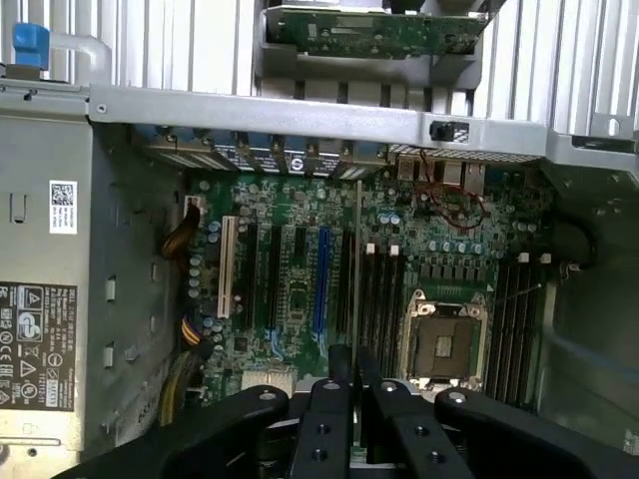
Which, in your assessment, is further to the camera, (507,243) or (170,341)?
(507,243)

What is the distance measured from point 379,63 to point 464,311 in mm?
236

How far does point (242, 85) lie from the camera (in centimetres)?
34.9

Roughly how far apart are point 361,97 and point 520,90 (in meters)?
0.151

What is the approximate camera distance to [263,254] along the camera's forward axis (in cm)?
34.4

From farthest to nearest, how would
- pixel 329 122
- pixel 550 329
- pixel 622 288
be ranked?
pixel 550 329 > pixel 622 288 > pixel 329 122

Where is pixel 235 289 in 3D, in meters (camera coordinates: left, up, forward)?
(0.073, -0.040, 0.342)

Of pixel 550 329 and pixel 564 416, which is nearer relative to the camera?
pixel 564 416

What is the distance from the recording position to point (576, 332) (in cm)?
32.5

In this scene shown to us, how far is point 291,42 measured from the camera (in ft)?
1.042

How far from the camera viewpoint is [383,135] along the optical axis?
0.630ft

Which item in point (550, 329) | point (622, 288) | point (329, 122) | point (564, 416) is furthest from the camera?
point (550, 329)

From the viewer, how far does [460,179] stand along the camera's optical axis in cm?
32.1

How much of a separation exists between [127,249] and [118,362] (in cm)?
6.9

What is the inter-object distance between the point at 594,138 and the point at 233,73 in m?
0.280

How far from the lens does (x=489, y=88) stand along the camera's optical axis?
36.4 cm

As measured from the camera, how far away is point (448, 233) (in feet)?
1.150

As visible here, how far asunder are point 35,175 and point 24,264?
44 mm

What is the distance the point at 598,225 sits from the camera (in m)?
0.303

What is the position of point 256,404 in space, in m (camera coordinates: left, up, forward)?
(0.016, -0.040, 0.097)

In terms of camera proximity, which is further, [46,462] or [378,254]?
[378,254]

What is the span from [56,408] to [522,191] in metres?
0.377

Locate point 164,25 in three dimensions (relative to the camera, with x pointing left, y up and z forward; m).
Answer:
(0.136, 0.192, 0.341)
